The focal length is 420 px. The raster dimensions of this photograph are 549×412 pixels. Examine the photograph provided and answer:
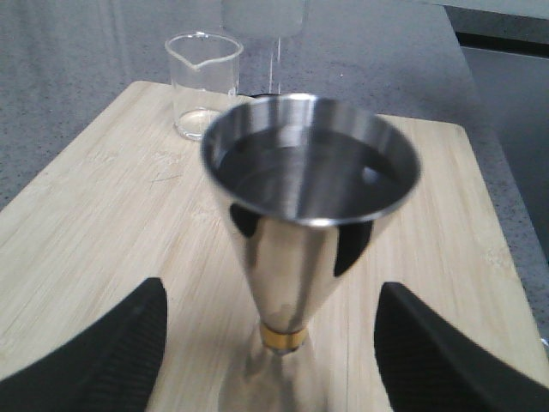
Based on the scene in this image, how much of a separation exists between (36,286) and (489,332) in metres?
0.207

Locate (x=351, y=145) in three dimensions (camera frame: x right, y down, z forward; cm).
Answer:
(2.0, -1.1, 10.9)

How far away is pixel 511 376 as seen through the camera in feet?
0.244

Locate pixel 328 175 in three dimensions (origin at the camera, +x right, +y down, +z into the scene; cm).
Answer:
(1.4, -0.3, 11.1)

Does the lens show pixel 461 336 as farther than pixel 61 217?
No

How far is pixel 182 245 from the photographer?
0.221 metres

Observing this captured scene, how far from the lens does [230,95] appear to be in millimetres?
286

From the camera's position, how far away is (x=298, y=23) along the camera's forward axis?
0.574 metres

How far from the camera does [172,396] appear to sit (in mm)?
161

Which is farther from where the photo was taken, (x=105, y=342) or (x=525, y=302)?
(x=525, y=302)

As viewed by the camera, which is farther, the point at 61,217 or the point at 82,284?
the point at 61,217

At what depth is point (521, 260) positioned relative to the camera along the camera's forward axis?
0.843ft

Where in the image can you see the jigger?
(309, 214)

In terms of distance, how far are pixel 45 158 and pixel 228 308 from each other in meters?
0.190

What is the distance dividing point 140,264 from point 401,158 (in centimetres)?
15.3

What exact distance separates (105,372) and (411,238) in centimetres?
19.6

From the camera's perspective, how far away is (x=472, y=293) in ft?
0.695

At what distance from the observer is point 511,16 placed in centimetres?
67.7
